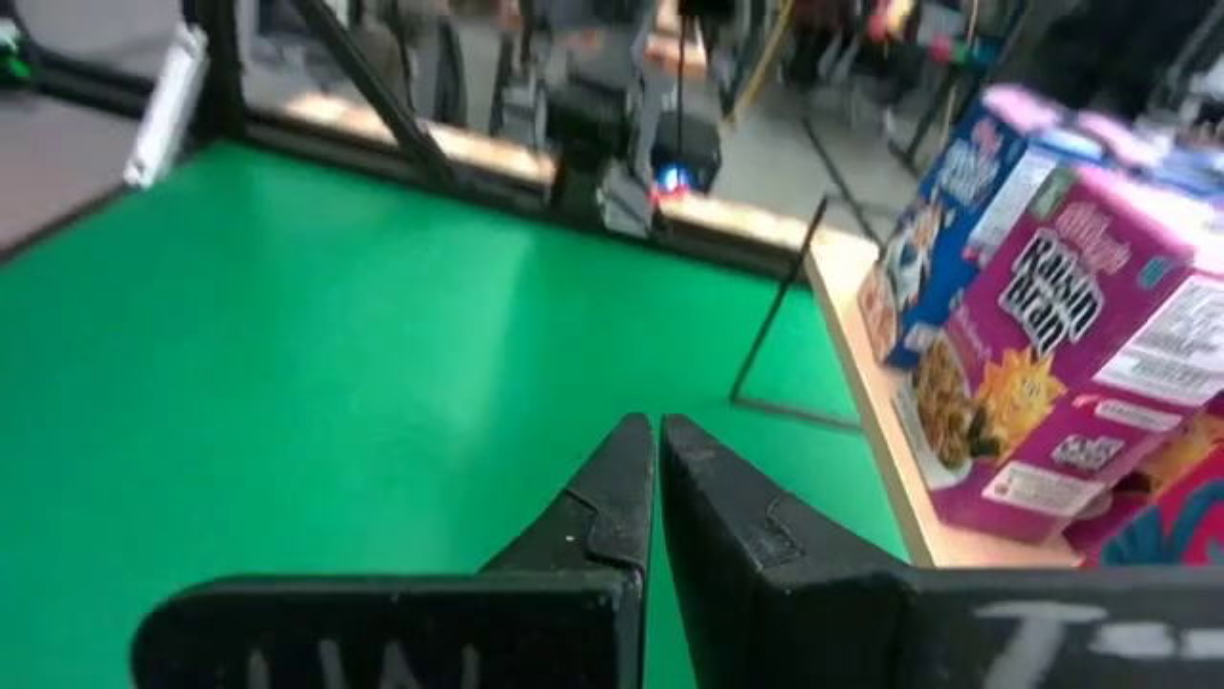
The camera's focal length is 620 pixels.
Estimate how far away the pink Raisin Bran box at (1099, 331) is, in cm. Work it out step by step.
Real size ≈ 13.1 cm
Edges: (960, 526), (1193, 201)
Size in pixels = √((1193 - 960)² + (526 - 201)²) = 400 px
Distance = focal length · real size / size in pixels = 620 · 13.1 / 400 = 20.3 cm
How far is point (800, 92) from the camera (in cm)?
438.8
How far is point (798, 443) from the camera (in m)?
0.48
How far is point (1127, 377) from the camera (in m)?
0.18
